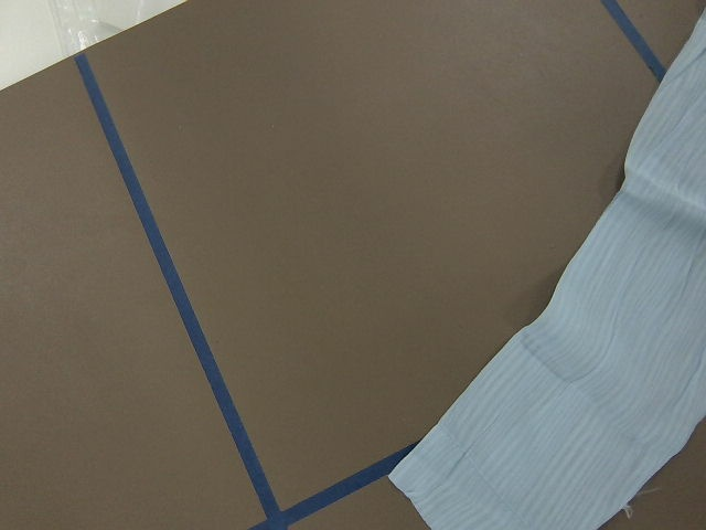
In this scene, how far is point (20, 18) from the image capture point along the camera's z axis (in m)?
0.56

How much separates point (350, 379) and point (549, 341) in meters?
0.14

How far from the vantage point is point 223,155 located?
39.8cm

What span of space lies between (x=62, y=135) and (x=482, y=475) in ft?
1.33

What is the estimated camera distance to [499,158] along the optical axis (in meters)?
0.38

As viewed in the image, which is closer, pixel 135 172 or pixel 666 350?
pixel 666 350

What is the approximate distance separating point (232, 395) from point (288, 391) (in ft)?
0.13

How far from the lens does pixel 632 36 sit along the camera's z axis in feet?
1.31

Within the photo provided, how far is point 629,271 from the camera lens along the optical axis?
35.9cm

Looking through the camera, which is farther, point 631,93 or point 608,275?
point 631,93

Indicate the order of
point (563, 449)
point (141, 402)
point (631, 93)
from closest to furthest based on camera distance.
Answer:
1. point (563, 449)
2. point (141, 402)
3. point (631, 93)

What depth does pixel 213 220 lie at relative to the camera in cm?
38.7

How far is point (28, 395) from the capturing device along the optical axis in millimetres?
368

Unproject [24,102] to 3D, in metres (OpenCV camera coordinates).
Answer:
(-0.269, -0.136, 0.418)

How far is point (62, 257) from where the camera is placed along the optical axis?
1.273ft

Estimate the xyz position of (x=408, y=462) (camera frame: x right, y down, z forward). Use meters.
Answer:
(0.037, 0.129, 0.342)

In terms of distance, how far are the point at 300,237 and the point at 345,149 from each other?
0.08 meters

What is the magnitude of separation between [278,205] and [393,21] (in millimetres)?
178

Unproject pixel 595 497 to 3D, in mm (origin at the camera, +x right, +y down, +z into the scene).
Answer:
(156, 148, 330)

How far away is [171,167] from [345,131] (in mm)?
138

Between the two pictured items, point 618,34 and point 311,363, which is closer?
point 311,363

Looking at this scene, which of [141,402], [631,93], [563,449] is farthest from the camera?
[631,93]

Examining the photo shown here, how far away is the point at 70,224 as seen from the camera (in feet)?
1.29
